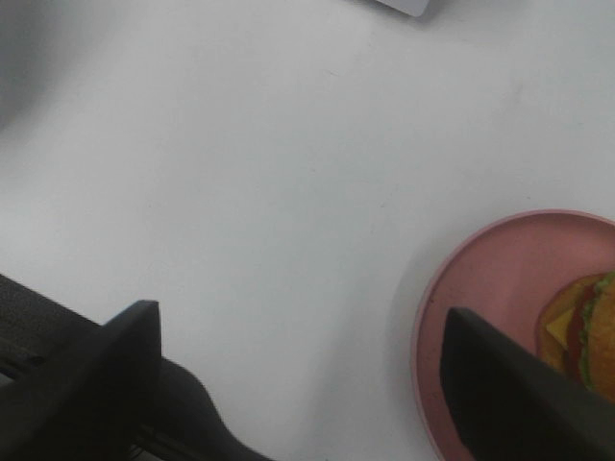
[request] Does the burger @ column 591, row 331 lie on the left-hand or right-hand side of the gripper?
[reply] Right.
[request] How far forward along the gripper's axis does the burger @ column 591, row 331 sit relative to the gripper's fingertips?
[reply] 4.9 inches.
